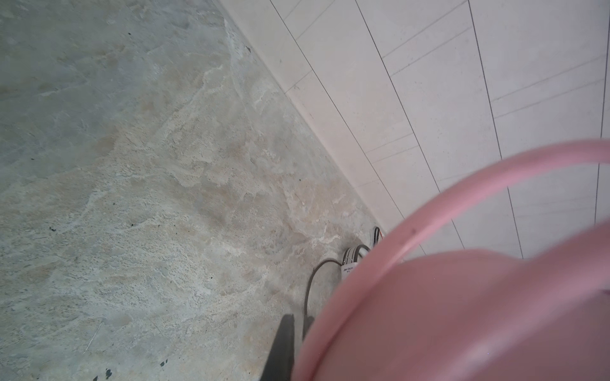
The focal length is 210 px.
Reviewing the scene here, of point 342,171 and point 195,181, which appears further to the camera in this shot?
point 342,171

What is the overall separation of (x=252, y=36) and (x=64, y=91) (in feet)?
1.144

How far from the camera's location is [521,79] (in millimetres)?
367

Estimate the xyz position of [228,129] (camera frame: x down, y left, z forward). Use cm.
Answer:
(-11.3, 11.0, 35.3)

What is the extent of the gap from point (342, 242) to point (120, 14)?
534 mm

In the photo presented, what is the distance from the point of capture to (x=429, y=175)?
56.4cm

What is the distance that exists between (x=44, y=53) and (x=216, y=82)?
0.191 metres

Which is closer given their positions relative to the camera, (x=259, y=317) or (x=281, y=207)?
(x=259, y=317)

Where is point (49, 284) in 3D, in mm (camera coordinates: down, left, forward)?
(66, 214, 185)

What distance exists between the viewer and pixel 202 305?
271mm

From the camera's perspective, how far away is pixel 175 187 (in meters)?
0.275

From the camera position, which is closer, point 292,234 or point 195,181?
point 195,181

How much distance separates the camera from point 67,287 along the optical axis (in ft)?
0.630

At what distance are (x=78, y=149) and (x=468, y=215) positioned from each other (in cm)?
82.9

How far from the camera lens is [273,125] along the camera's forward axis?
434 mm

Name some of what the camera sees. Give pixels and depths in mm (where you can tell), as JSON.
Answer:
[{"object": "white-and-black headset", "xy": [352, 255], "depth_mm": 498}, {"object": "pink headset", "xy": [464, 316]}, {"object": "tiled wall", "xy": [463, 83], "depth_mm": 397}]

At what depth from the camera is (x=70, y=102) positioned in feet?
0.717

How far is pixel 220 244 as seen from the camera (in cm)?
30.4
